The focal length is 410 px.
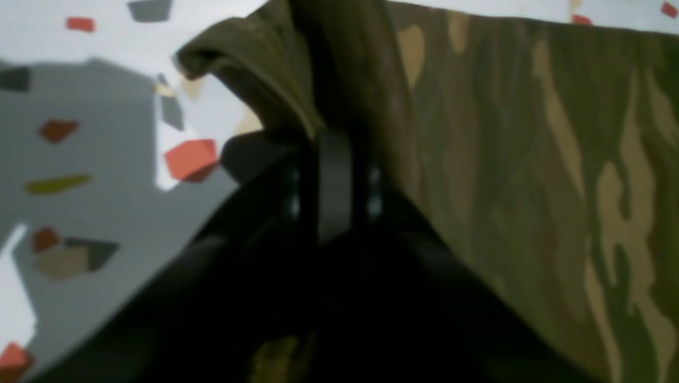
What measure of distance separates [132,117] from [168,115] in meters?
0.010

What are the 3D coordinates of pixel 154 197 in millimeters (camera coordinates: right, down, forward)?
(-53, 2, 116)

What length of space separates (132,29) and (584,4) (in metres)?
0.173

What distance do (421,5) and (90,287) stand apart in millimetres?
142

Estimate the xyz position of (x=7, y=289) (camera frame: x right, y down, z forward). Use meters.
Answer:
(-0.087, 0.026, 0.104)

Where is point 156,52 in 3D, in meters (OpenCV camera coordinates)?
(-0.055, -0.041, 0.121)

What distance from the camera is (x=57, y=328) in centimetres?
10.6

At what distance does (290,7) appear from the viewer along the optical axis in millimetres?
130

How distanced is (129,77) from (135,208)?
0.038m

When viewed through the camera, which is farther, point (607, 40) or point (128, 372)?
point (607, 40)

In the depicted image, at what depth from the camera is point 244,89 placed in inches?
4.90

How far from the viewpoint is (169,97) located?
12.0 centimetres

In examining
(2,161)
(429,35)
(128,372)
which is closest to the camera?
(128,372)

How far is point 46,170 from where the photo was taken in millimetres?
110

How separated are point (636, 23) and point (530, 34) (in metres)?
0.055

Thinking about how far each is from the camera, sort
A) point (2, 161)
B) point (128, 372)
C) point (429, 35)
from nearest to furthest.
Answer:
point (128, 372)
point (2, 161)
point (429, 35)

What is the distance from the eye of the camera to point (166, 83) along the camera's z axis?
0.120 metres

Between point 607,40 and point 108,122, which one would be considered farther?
point 607,40

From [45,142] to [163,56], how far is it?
0.040m

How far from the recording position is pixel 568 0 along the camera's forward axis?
0.170 meters

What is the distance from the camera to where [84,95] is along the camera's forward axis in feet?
0.376

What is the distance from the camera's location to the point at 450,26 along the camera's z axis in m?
0.153

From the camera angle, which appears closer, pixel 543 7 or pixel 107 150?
pixel 107 150
